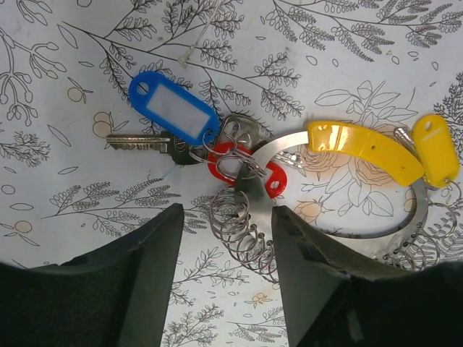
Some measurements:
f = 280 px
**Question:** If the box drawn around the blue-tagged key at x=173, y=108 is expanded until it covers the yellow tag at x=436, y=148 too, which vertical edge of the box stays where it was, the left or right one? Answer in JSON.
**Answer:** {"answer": "left"}

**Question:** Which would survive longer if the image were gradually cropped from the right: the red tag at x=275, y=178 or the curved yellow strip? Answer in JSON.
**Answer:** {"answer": "the red tag"}

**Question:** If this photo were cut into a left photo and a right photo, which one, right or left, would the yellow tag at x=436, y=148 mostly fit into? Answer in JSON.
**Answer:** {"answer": "right"}

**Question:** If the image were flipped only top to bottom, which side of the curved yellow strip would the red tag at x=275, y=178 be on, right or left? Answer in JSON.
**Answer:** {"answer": "left"}

